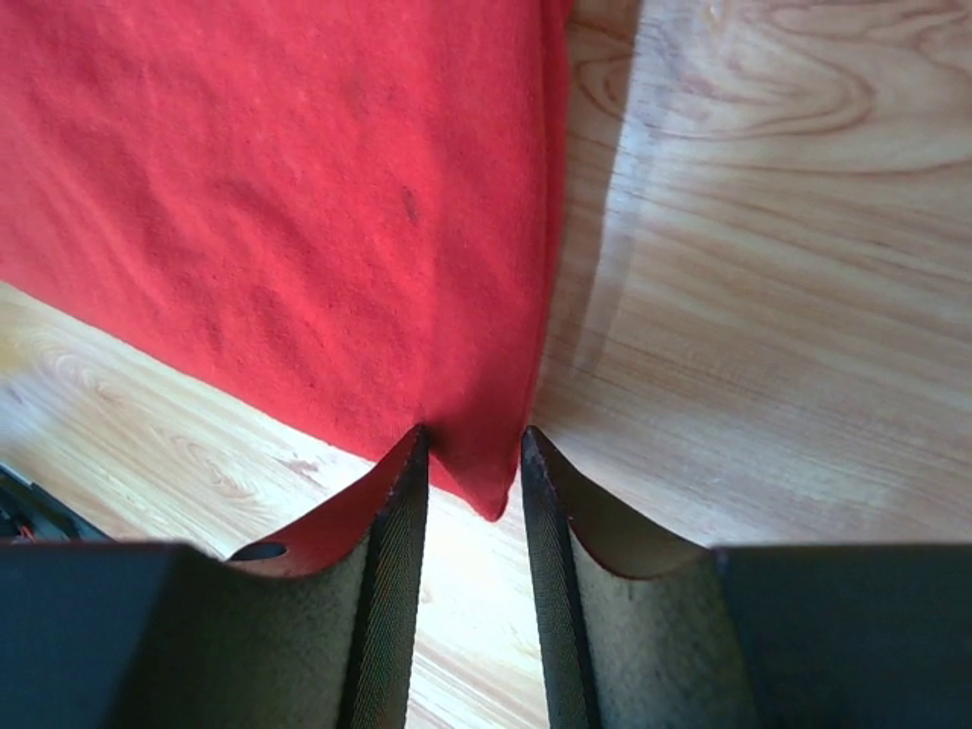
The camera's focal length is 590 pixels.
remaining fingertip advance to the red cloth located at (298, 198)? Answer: 0.036 meters
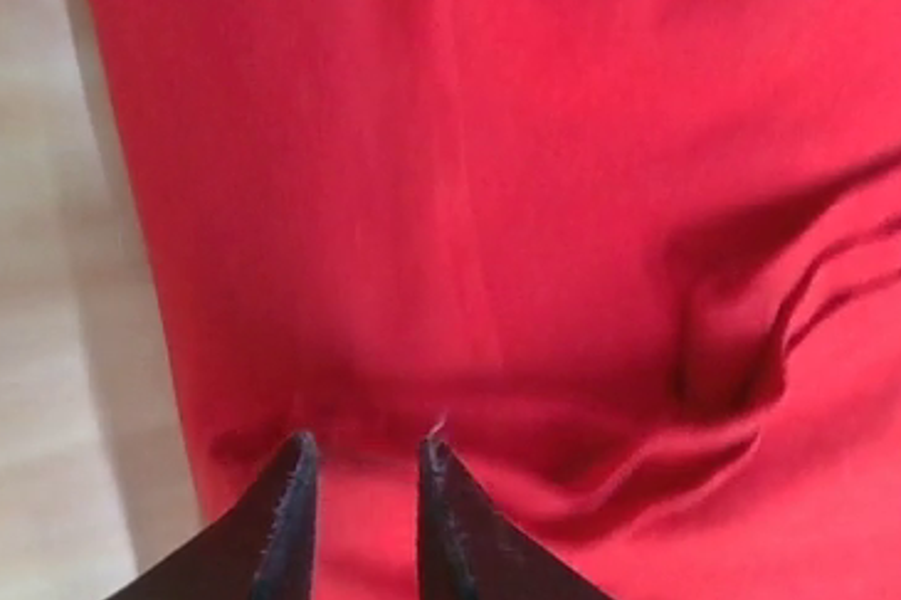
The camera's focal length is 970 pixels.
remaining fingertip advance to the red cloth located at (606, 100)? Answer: 0.067 meters
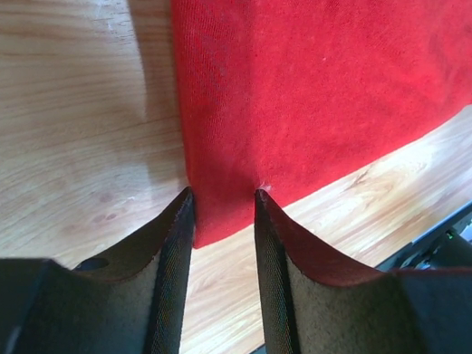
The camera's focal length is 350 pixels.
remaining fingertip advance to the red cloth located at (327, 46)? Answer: 0.042 meters
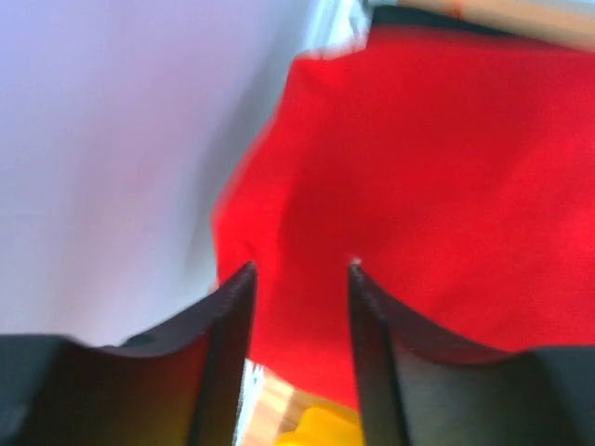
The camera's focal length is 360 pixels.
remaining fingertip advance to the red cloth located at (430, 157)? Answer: 0.063 meters
